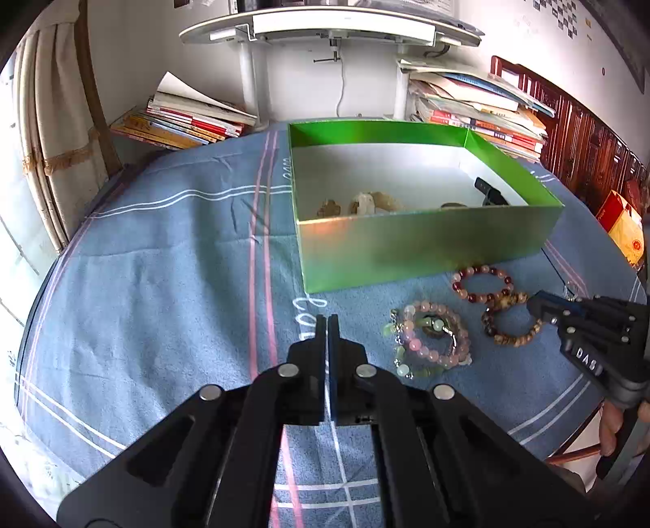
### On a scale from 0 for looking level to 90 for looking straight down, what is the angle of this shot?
about 49°

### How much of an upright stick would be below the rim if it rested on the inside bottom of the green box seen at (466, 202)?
about 0.071 metres

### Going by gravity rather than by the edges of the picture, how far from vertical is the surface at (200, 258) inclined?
about 90°

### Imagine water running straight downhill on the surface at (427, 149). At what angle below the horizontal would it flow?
about 84°

